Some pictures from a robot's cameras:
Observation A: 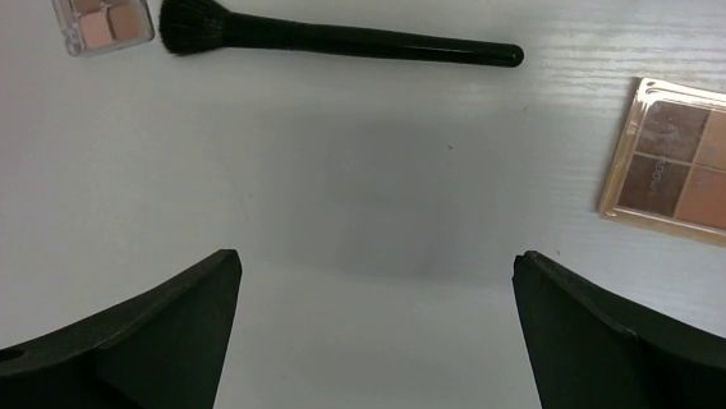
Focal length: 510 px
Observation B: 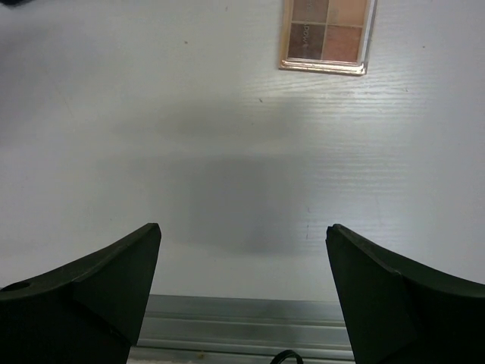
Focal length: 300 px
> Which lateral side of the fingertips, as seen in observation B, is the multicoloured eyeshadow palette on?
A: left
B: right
B
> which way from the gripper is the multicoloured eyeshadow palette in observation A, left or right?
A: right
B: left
A
